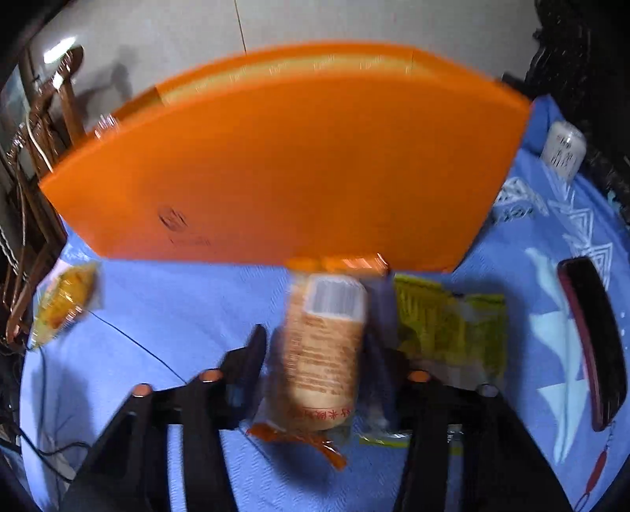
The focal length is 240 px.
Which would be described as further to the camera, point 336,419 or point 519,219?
point 519,219

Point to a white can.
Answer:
[563,149]

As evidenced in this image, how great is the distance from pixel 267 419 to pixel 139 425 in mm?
60

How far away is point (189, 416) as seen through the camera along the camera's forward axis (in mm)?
55

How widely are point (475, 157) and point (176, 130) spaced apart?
11.8cm

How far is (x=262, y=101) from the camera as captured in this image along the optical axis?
2.59 inches

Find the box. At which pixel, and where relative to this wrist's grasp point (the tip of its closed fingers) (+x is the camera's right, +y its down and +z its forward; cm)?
[275, 166], offset (-1.7, -7.7, -4.0)

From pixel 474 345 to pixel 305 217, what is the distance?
10.9 cm

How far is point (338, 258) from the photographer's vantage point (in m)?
0.14

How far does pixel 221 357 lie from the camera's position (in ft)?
0.42

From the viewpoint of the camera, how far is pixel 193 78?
206 millimetres

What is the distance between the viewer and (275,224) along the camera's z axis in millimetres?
121

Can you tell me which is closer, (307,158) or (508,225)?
(307,158)

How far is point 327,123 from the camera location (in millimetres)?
72

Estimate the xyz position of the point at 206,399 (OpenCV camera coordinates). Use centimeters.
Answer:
(-3.5, 4.2, 6.3)

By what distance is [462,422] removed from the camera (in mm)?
58

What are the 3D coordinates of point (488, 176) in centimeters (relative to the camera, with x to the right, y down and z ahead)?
(7.2, -3.8, 7.7)

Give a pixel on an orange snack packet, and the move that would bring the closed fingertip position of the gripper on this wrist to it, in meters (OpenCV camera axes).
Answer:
(323,346), offset (0.002, -0.001, -0.024)

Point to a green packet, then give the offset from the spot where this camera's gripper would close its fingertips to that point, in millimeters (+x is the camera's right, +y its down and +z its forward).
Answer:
(444, 326), offset (63, -7, -23)

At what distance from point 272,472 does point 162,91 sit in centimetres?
41.3

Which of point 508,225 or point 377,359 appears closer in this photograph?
point 377,359
